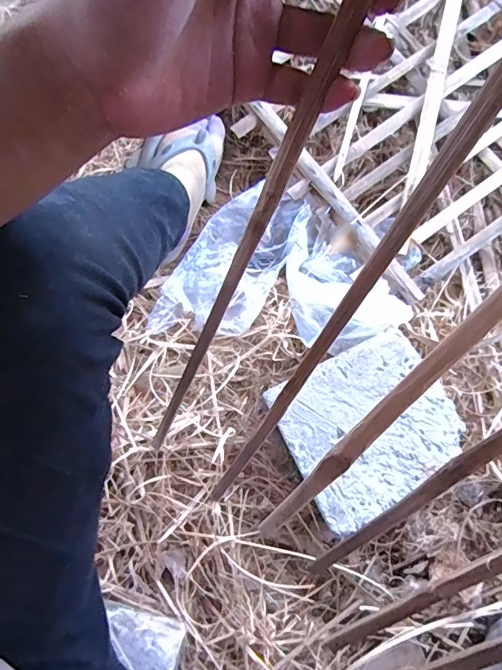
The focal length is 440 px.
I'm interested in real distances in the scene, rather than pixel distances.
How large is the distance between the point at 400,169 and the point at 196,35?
0.581 m

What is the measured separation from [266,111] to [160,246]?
1.237 feet

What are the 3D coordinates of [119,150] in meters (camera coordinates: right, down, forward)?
(-0.205, -0.289, 0.685)

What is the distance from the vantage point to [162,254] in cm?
48.9

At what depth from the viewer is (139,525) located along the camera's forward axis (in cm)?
58.1

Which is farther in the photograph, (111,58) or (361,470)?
(361,470)

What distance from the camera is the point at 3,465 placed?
264 mm

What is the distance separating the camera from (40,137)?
0.602ft

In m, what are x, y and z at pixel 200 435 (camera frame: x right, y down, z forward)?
(-0.070, 0.141, 0.615)

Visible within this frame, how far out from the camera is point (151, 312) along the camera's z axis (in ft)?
2.143

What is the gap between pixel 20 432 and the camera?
26.1cm

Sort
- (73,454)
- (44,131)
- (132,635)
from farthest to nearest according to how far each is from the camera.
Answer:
(132,635), (73,454), (44,131)

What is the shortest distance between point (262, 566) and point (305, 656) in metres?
0.110

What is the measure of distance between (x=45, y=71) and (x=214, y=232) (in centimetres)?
54.5

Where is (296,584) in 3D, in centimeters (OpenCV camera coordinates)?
(5.8, 32.2, 56.5)

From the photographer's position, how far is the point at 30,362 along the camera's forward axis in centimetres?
25.2

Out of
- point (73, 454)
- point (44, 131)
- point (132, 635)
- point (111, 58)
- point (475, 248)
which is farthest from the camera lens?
point (475, 248)

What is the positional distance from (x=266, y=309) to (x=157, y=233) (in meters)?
0.237

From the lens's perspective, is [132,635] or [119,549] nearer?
[132,635]

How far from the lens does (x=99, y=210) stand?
1.093 feet

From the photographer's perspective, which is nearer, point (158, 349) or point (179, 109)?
point (179, 109)

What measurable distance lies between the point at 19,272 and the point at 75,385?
0.079 m

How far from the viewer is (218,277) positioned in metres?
0.694
